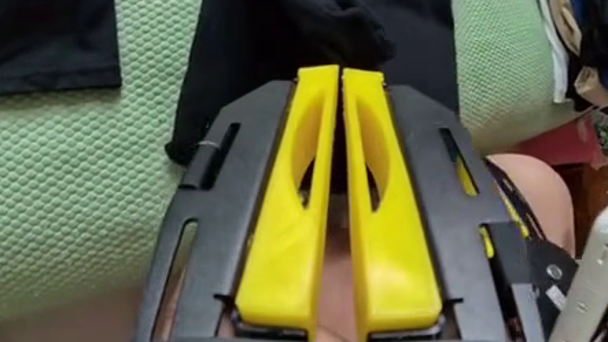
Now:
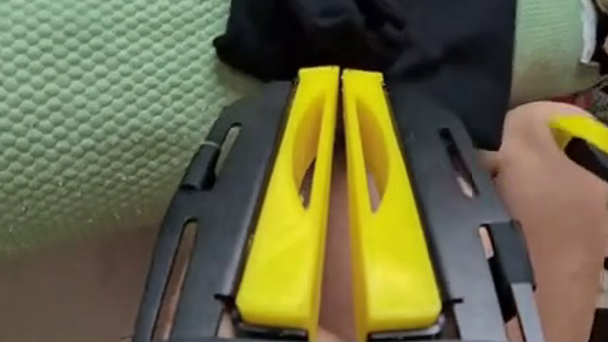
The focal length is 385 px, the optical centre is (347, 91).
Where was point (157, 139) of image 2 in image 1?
[135, 229]
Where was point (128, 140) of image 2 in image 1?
[114, 232]
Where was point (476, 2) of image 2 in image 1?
[412, 80]
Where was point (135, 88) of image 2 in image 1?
[115, 195]
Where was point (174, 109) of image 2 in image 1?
[146, 207]
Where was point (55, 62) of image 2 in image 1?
[57, 182]
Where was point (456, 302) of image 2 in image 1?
on the gripper
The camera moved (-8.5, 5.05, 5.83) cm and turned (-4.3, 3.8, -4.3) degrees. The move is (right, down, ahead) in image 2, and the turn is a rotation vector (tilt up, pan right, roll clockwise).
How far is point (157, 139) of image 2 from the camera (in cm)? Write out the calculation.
Match in image 1: (135, 229)
Lens distortion: too large to triangulate
Depth ≈ 21.4 cm
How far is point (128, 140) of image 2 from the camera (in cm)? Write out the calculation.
Match in image 1: (114, 232)
Lens distortion: too large to triangulate
Depth ≈ 20.2 cm
